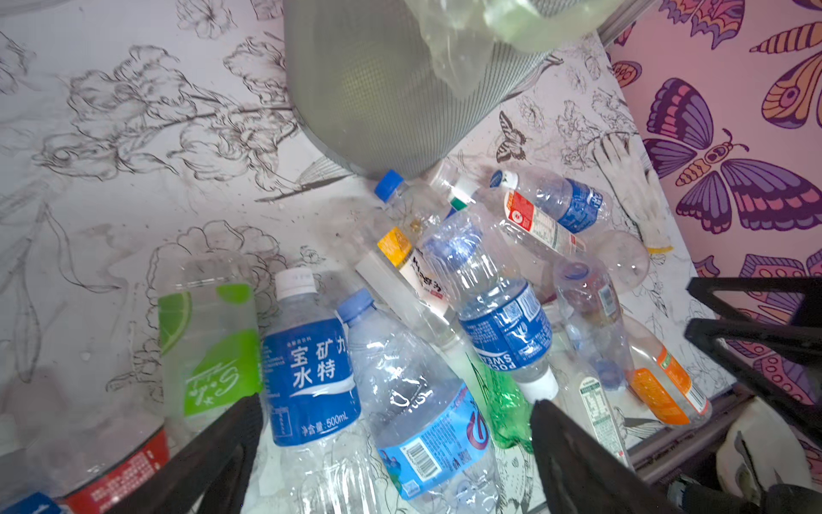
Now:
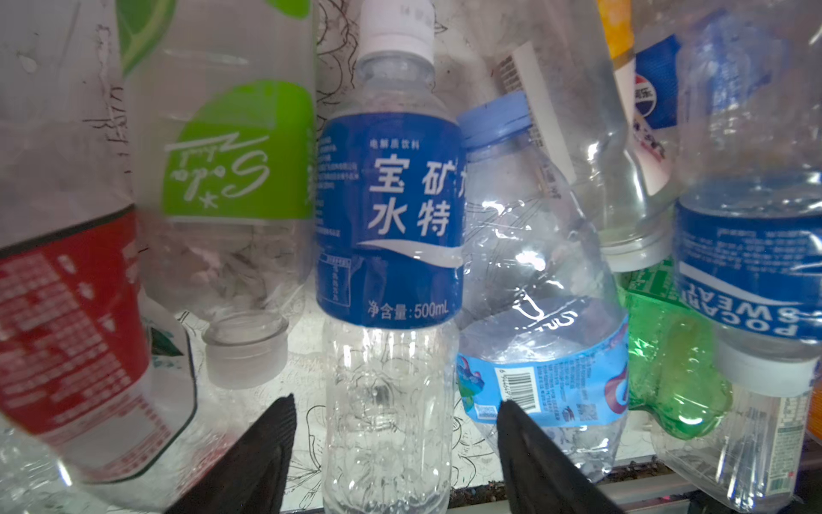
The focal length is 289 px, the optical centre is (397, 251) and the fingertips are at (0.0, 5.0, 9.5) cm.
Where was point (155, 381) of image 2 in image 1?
out of view
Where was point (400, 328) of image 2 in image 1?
[322, 437]
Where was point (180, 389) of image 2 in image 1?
out of view
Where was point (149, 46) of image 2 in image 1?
[177, 339]
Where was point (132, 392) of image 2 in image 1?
out of view
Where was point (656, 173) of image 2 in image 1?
[441, 305]
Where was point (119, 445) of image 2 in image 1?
out of view
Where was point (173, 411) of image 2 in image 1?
out of view
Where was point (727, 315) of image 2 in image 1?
[494, 366]
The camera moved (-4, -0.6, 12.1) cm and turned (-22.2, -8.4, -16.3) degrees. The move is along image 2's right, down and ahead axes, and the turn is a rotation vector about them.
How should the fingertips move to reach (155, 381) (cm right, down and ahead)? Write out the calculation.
Same point in image 1: out of view, so can't triangulate
Estimated depth ≈ 8.3 cm
Right of the camera ≈ -7.0 cm
Down from the camera ≈ 3.5 cm
From the fingertips = (right, down, depth) - fingertips = (-7.0, 3.5, 8.3) - (0.0, 5.0, 9.5) = (-7.0, -1.5, -1.2) cm
Would closing now pinch that exact spot? no
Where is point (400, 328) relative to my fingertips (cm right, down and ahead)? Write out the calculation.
Same point in image 1: (322, 437)
Lens distortion: small, but non-square pixels can throw off triangulation
Estimated depth ≈ 10.6 cm
Right of the camera ≈ 0.1 cm
Down from the camera ≈ 2.6 cm
From the fingertips = (right, down, depth) - fingertips = (0.1, 2.6, 10.6) - (0.0, 5.0, 9.5) = (0.1, -2.4, 1.1) cm
Would closing now pinch that exact spot? no
